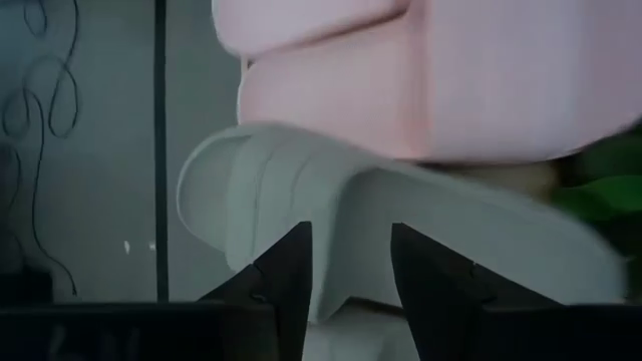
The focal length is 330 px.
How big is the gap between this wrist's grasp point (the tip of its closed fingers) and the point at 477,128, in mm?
94

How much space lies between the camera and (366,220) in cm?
18.3

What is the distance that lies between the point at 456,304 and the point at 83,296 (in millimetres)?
2190

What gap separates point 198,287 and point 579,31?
1.59m

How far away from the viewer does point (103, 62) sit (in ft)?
5.72

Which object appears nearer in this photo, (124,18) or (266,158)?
(266,158)

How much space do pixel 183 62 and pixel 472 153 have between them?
5.554ft

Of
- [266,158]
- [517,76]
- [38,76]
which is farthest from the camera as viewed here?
[38,76]

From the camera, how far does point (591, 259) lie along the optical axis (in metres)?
0.17

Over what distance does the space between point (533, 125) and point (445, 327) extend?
0.13 metres

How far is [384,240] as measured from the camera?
191 mm

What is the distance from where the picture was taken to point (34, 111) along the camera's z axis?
1907 millimetres

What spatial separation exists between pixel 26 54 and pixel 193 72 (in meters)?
1.28

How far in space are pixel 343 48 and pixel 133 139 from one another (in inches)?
68.71

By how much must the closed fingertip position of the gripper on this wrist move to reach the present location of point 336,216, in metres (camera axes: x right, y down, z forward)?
(-0.003, -0.002, 0.062)

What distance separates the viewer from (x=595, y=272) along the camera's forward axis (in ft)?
0.55

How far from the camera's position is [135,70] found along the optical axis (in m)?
1.67

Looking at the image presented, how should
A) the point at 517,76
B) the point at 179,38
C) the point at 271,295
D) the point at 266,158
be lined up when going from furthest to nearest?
the point at 179,38 > the point at 266,158 > the point at 517,76 > the point at 271,295

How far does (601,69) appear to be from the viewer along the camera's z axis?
0.16 meters

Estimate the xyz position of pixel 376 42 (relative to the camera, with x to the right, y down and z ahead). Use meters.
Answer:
(0.032, -0.086, 0.196)

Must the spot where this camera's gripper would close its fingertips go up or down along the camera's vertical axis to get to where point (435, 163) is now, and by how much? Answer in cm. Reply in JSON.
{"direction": "up", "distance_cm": 3.0}

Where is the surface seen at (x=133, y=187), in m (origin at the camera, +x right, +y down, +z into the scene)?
(-0.960, 0.017, 1.635)

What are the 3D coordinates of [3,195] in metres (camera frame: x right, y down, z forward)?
(-1.955, 0.069, 1.965)

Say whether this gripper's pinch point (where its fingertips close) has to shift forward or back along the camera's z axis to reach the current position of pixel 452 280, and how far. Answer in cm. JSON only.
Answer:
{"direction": "back", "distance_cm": 4.3}

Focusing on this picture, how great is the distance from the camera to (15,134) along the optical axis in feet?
6.39

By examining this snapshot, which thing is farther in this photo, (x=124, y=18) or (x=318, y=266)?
(x=124, y=18)

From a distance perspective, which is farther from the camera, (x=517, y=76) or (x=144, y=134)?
(x=144, y=134)
